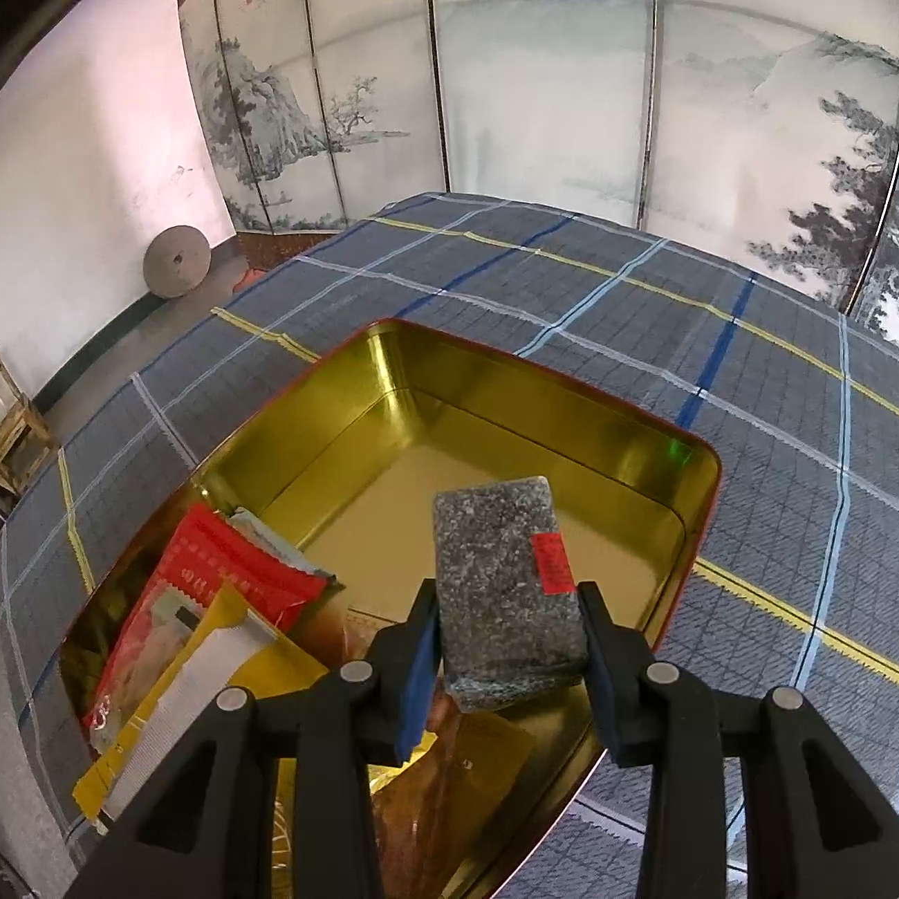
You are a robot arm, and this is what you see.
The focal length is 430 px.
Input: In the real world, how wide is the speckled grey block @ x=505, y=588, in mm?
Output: 34 mm
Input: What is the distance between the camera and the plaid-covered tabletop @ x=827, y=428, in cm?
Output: 21.5 cm
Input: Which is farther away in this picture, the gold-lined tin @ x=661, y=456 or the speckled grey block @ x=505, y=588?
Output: the gold-lined tin
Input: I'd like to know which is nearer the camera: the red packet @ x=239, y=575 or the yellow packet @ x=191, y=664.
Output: the yellow packet
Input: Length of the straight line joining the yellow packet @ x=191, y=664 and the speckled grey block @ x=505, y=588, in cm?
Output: 8.4 cm
